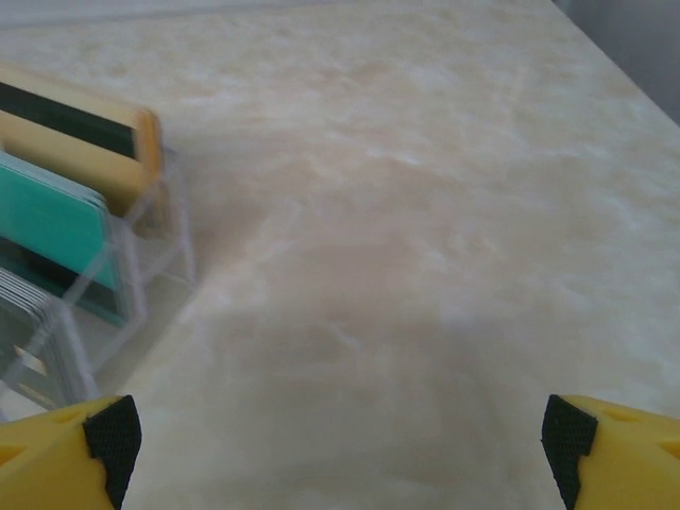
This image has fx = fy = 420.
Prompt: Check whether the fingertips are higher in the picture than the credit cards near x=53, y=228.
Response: no

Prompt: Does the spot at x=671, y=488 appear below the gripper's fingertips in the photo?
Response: yes

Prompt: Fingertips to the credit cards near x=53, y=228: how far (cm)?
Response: 12.9

